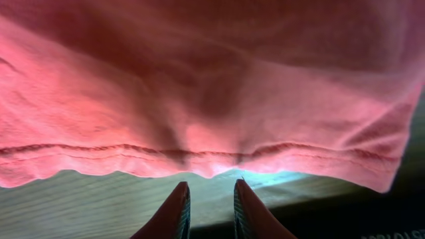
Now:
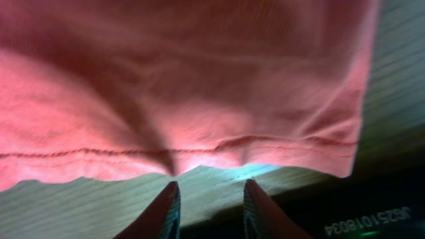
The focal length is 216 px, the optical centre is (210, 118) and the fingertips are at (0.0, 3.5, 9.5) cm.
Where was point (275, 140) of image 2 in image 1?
[313, 149]
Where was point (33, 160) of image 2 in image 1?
[76, 152]
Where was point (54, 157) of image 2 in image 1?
[96, 150]
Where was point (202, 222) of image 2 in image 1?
[224, 223]
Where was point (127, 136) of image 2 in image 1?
[168, 136]
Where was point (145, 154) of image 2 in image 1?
[183, 154]
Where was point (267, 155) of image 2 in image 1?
[303, 163]
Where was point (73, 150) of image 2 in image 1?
[114, 145]
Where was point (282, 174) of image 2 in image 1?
[313, 183]
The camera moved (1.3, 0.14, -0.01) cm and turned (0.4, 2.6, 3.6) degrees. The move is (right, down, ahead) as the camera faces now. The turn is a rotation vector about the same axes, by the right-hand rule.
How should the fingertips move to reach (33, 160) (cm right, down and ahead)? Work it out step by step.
Match in image 1: (76, 152)
Lens distortion: small
With the camera's turn undone = (76, 152) rotated by (-0.4, -2.6, -3.6) degrees = (64, 164)
Disparity in x = 64 - 33 = 31 px
Pixels from centre = 64 - 210 = -146 px
Depth = (focal length · move right - pixels from centre · move ahead) / disparity = (216 · 1.3 - (-146) · (-0.01)) / 31 = (280.8 - 1.46) / 31 = 279.34 / 31 = 9.0 cm
Right of the camera = (x - centre x) · depth / focal length = (33 - 210) · 9.0 / 216 = -7.4 cm
Down from the camera = (y - centre y) · depth / focal length = (160 - 118) · 9.0 / 216 = 1.8 cm
From the fingertips = (right, down, depth) - fingertips = (-7.4, 1.8, 9.0) - (0.0, 3.5, 9.5) = (-7.4, -1.7, -0.5) cm
Between the fingers? no
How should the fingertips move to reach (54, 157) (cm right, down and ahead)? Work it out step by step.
Match in image 1: (96, 150)
Lens distortion: small
With the camera's turn undone = (96, 150) rotated by (-0.4, -2.6, -3.6) degrees = (85, 160)
Disparity in x = 85 - 54 = 31 px
Pixels from centre = 85 - 210 = -125 px
Depth = (focal length · move right - pixels from centre · move ahead) / disparity = (216 · 1.3 - (-125) · (-0.01)) / 31 = (280.8 - 1.25) / 31 = 279.55 / 31 = 9.0 cm
Right of the camera = (x - centre x) · depth / focal length = (54 - 210) · 9.0 / 216 = -6.5 cm
Down from the camera = (y - centre y) · depth / focal length = (157 - 118) · 9.0 / 216 = 1.6 cm
From the fingertips = (right, down, depth) - fingertips = (-6.5, 1.6, 9.0) - (0.0, 3.5, 9.5) = (-6.5, -1.9, -0.5) cm
Between the fingers? no
